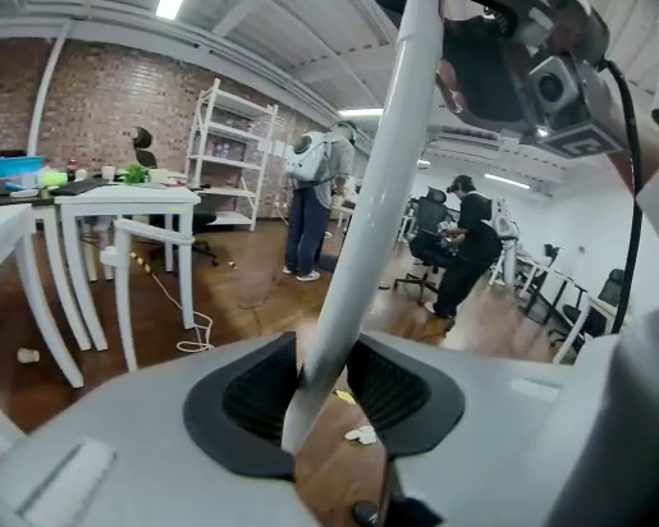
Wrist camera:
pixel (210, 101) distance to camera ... 1.59 m.
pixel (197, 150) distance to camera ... 2.21 m.
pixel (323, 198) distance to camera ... 1.67 m.
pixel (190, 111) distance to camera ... 1.85 m.
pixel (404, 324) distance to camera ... 1.63 m.
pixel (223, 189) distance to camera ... 2.41 m.
